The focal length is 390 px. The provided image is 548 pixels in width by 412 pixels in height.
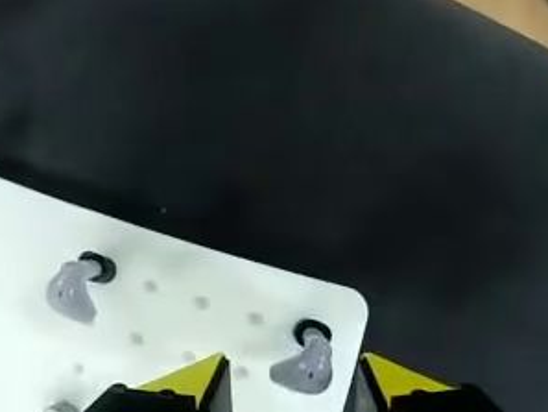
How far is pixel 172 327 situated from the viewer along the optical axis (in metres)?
0.133

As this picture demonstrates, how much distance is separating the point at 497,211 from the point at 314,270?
0.298 ft

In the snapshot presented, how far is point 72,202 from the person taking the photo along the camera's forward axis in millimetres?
150

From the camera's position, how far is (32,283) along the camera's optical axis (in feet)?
0.437

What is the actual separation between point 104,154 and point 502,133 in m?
0.189

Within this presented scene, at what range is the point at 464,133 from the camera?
16.9cm

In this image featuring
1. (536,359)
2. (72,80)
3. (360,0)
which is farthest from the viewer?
(360,0)

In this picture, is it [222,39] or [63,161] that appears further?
[222,39]

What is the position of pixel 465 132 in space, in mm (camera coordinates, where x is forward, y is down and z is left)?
(170, -36, -91)

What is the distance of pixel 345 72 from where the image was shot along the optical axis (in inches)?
6.83

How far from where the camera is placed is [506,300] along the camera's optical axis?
0.490 ft

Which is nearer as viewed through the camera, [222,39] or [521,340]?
[521,340]

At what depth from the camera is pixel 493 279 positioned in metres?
0.151

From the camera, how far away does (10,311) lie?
0.424ft

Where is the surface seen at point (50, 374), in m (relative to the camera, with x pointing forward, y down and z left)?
(0.124, 0.064, 0.089)

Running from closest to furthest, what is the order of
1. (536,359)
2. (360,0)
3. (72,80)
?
1. (536,359)
2. (72,80)
3. (360,0)

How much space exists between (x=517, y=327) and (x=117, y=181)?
0.187 meters

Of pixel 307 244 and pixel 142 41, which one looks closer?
pixel 307 244

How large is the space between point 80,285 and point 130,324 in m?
0.031

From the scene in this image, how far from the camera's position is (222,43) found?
0.174 metres

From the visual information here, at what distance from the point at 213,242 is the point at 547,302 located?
6.17 inches

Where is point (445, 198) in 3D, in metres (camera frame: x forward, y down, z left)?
(0.160, -0.004, -0.075)

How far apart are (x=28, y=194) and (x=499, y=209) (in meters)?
0.209
